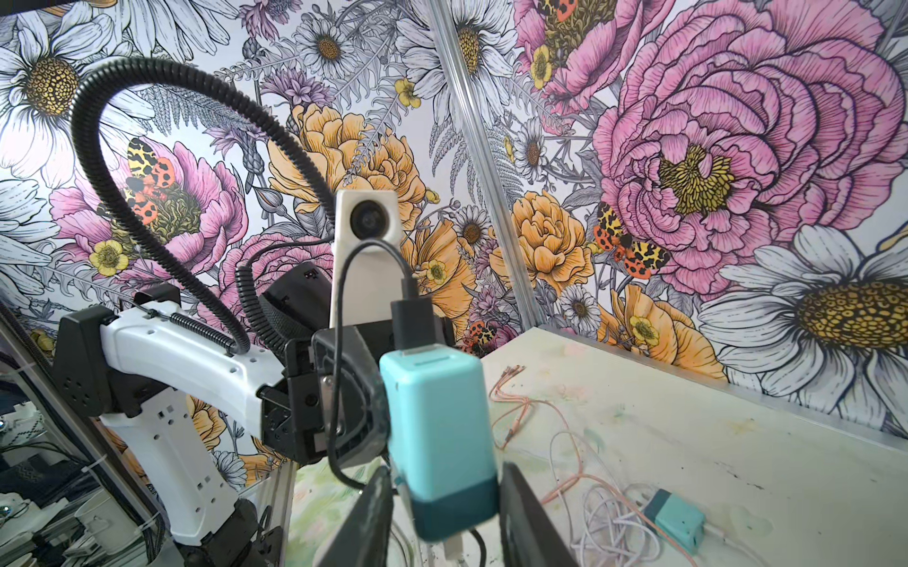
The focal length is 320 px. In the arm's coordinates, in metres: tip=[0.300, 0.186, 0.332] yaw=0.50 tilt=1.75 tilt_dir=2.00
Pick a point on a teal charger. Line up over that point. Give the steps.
Teal charger: at (440, 442)
Going straight down, the gripper lands at: (441, 481)
Error right in the picture ≈ 0.006 m
Error up in the picture ≈ -0.006 m, ignoring height (the point only appears above the landing spot because of the viewpoint)
Picture right, in the arm's axes = (cos(yaw), sin(yaw)) = (cos(0.50), sin(0.50)) = (0.878, 0.479)
Picture up, in the arm's axes = (-sin(yaw), cos(yaw)) = (-0.479, 0.878)
Move = error right × picture right + error up × picture up = 0.006 × (0.878, 0.479) + (-0.006) × (-0.479, 0.878) = (0.008, -0.002) m
New position = tip + move = (0.300, 0.186) + (0.008, -0.002) = (0.308, 0.184) m
Distance to move = √(0.008² + (-0.002)²) = 0.008 m
Lined up to begin with (within 0.02 m)? 0.008 < 0.02, so yes
